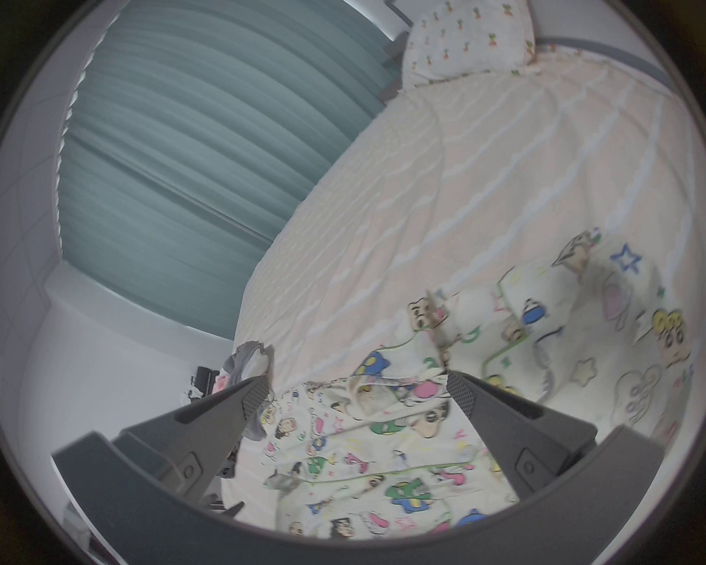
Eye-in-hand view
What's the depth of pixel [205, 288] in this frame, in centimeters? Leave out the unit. 163.4
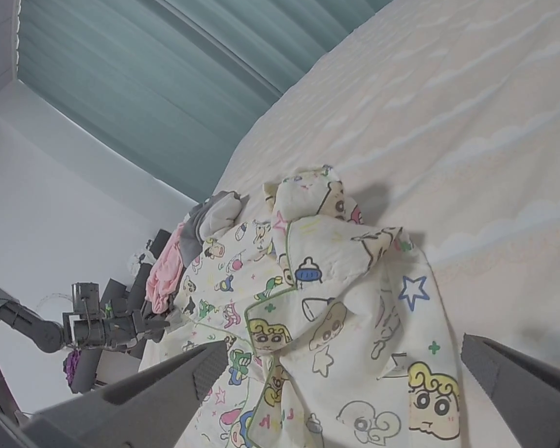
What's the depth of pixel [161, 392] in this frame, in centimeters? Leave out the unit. 6.0
